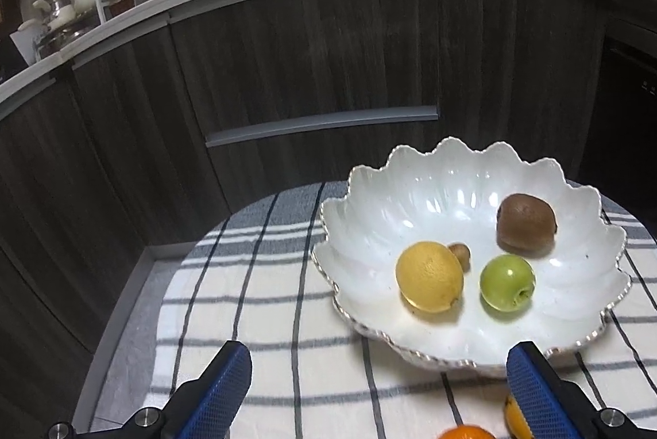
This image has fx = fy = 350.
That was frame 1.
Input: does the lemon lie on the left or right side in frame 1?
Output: right
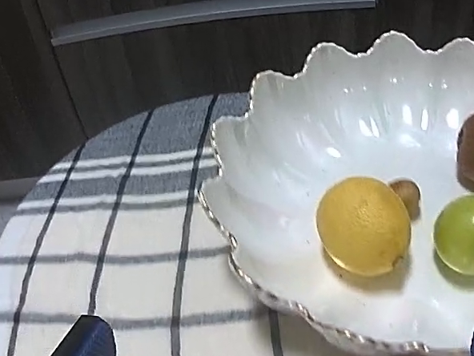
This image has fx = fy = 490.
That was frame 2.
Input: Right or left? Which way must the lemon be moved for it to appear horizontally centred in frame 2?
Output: left
